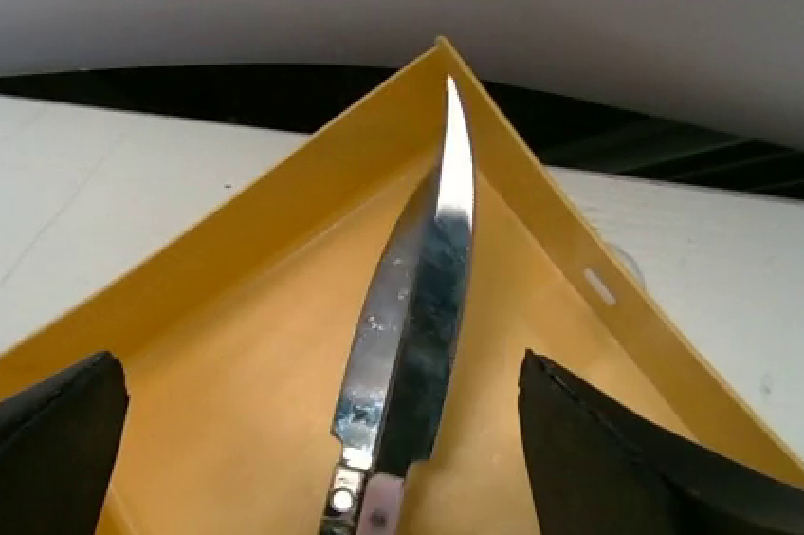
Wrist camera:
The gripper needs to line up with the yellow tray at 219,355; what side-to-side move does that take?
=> I'd say 46 millimeters to the left.
